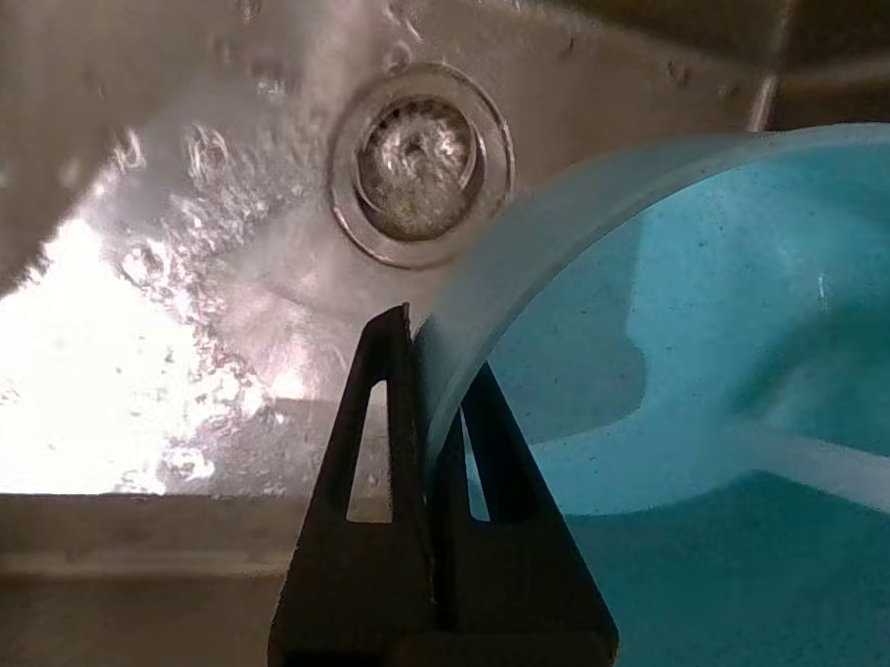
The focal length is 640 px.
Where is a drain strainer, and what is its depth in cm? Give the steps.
Location: (420, 152)
Edge pixels: (356, 242), (478, 90)
Size in the image = √((478 − 356)² + (242 − 90)²) = 195 px
Actual size ≈ 12.1 cm
Distance from the camera = focal length × actual size ÷ size in the image = 640 × 12.1 ÷ 195 = 39.7 cm
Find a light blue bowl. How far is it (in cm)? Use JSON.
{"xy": [711, 304], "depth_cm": 15.4}
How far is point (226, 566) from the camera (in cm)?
42.8
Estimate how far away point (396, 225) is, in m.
0.408
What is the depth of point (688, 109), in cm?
44.5
